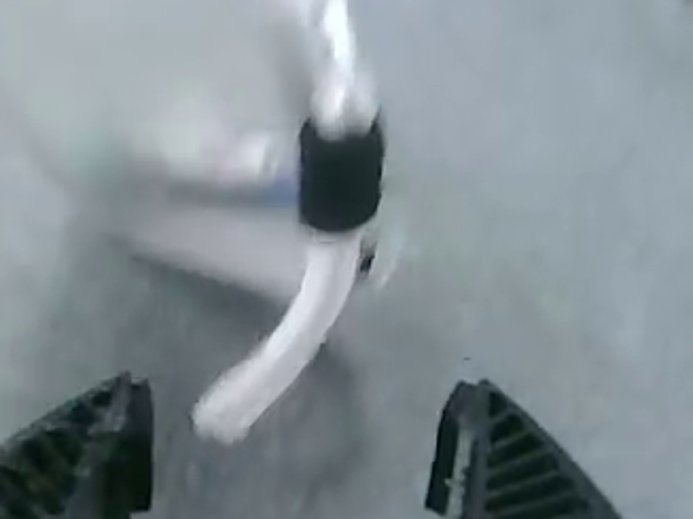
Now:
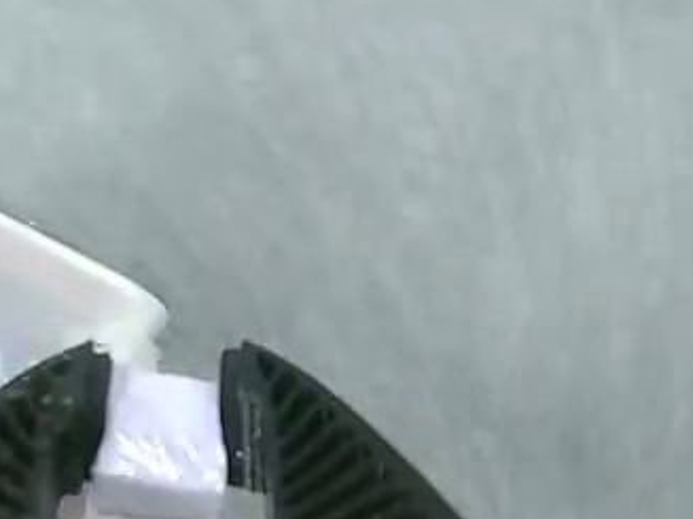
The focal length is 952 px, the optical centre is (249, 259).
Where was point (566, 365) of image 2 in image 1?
[681, 290]
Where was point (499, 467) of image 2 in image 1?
[635, 367]
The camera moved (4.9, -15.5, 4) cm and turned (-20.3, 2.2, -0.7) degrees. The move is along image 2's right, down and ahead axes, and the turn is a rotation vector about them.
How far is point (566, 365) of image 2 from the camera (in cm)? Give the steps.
In image 1: (681, 290)
Lens distortion: small
Corrected for the turn = (681, 290) rotated by (20.3, -2.2, 0.7) degrees = (660, -50)
Parallax in y = -50 − 365 = -415 px
Pixels from centre = -50 − 259 = -309 px
Depth = (focal length × move down − pixels from centre × move ahead) / parallax = (952 × (-15.5) − (-309) × 4) / (-415) = (-14756 − (-1236)) / (-415) = -13520 / (-415) = 32.6 cm
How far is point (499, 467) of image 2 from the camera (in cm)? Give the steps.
In image 1: (635, 367)
Lens distortion: small
Corrected for the turn = (635, 367) rotated by (20.3, -2.2, 0.7) degrees = (602, 30)
Parallax in y = 30 − 467 = -437 px
Pixels from centre = 30 − 259 = -229 px
Depth = (focal length × move down − pixels from centre × move ahead) / parallax = (952 × (-15.5) − (-229) × 4) / (-437) = (-14756 − (-916)) / (-437) = -13840 / (-437) = 31.7 cm
